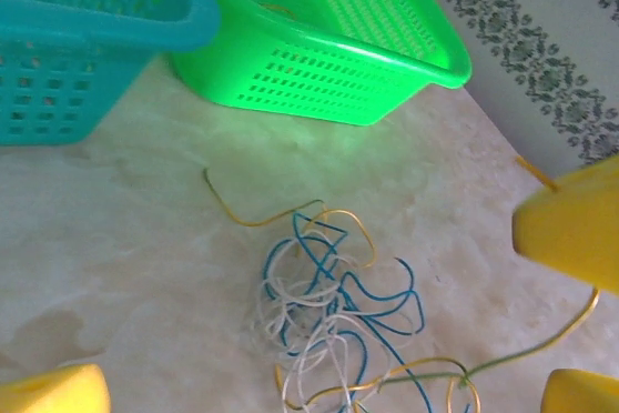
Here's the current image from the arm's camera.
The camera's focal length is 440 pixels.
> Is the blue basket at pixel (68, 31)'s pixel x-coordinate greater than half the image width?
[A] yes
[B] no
[B] no
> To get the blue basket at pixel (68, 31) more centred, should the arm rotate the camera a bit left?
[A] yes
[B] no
[A] yes
